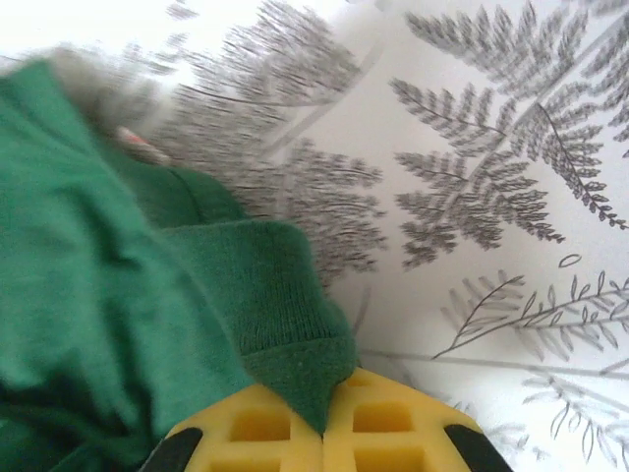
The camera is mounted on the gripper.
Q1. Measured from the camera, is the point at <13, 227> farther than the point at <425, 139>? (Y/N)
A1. Y

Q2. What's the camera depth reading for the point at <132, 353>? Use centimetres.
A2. 16.5

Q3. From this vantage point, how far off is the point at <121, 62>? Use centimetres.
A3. 16.5

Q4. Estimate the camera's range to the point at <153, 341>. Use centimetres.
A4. 15.7

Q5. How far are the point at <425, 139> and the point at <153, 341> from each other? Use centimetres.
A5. 13.0

